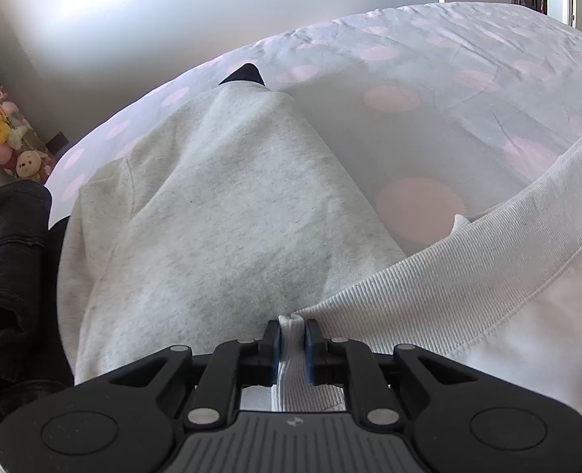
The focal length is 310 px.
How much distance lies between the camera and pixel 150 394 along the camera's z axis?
61mm

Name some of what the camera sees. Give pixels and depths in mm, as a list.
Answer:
- ribbed hem (435, 284): 150 mm

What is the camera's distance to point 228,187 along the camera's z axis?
212mm

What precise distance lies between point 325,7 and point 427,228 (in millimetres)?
1605

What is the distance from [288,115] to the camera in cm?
24.7

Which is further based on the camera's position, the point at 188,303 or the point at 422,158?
the point at 422,158

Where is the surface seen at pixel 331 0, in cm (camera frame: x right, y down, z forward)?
(20.5, -124.9, 124.5)

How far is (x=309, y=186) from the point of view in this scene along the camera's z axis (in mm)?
196

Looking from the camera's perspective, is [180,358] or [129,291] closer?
[180,358]

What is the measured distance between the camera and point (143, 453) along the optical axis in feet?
0.133

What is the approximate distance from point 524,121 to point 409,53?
0.837ft

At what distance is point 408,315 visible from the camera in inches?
5.77

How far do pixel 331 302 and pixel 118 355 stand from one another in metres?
0.127

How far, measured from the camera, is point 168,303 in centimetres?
15.7

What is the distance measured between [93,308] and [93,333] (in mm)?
19

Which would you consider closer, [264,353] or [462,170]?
[264,353]

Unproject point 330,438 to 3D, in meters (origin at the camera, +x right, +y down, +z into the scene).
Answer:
(0.008, 0.039, 0.050)

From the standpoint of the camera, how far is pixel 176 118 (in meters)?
0.302
